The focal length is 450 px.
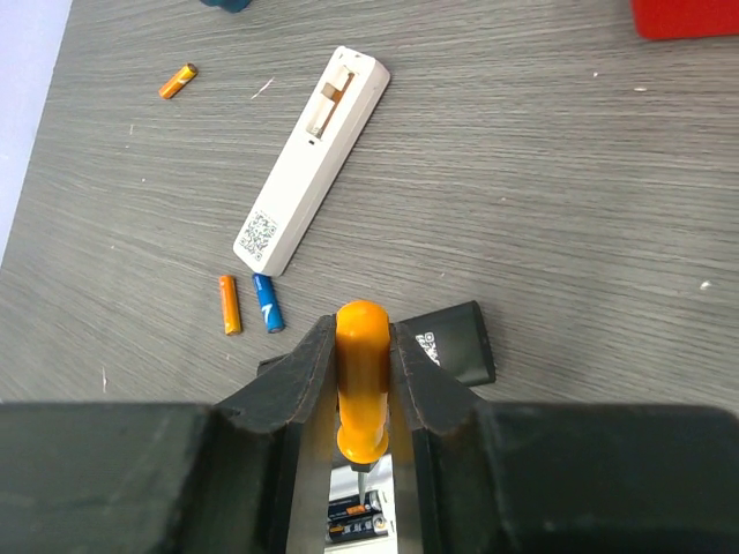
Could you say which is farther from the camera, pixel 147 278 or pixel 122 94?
pixel 122 94

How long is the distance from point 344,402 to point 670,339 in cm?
13.5

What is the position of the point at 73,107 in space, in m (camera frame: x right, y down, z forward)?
(-0.354, -0.200, 0.531)

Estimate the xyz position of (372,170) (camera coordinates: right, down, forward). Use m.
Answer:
(0.001, -0.064, 0.274)

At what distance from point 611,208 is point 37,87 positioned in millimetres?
730

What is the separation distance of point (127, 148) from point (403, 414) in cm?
46.9

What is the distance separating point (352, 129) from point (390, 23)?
0.075m

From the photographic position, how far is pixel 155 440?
32 mm

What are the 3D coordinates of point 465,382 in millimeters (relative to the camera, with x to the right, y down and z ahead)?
(44, 49, 210)

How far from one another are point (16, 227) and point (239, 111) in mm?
417

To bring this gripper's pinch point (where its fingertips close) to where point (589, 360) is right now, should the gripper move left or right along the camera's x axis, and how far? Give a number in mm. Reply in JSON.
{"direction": "right", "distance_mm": 97}

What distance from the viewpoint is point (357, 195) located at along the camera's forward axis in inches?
10.92

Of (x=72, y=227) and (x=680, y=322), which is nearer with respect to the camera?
(x=680, y=322)

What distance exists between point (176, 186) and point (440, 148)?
24.7cm

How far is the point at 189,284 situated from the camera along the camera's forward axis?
0.355m

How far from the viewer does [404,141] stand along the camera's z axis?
10.39 inches

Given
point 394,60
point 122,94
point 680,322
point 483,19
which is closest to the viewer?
point 680,322

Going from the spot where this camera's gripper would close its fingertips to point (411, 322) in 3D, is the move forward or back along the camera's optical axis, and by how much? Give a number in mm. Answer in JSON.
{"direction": "forward", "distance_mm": 79}

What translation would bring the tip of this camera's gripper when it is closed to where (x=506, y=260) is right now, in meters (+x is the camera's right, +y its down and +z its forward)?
(0.069, -0.026, 0.072)

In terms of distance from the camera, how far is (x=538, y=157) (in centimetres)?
22.0

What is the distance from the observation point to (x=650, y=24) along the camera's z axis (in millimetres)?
185

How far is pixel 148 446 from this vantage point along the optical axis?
1.25 inches

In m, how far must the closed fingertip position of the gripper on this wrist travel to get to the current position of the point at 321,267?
0.140

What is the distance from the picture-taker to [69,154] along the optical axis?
51.6cm

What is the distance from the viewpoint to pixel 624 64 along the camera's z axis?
0.204 metres

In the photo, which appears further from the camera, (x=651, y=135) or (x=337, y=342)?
(x=651, y=135)

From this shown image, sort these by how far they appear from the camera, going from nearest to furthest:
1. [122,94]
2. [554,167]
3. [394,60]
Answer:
[554,167] < [394,60] < [122,94]
